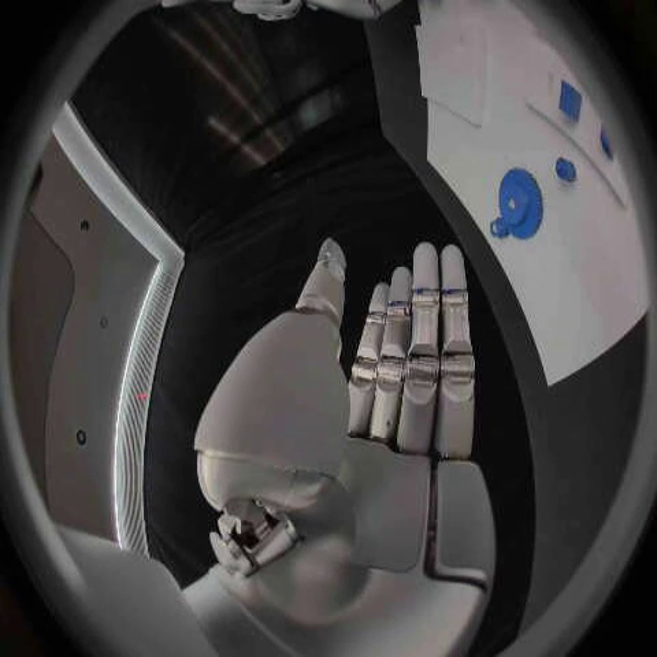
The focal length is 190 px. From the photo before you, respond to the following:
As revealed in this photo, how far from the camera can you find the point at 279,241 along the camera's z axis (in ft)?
3.09

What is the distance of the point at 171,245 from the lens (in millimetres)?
1204

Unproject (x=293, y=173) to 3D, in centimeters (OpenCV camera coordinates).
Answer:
(-24.1, -79.8, 101.1)

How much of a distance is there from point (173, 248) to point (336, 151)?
4.829 feet

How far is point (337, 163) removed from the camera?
94.2cm

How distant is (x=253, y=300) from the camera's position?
0.90m

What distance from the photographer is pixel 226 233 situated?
1.17m

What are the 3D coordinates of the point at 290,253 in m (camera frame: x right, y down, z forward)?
(-0.203, -0.305, 0.889)

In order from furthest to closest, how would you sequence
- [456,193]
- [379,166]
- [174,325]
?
[174,325] > [379,166] > [456,193]

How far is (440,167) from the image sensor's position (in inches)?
8.69

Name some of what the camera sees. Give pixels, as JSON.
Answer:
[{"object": "blue gear", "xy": [518, 204]}]

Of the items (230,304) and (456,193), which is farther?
(230,304)

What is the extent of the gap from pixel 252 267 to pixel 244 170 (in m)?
0.58

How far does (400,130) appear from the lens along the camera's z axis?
0.952ft

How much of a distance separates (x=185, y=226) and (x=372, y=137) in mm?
1530

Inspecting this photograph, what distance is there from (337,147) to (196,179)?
967 millimetres

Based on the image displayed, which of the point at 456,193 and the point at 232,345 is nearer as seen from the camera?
the point at 456,193

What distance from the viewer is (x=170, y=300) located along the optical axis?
1.25 m
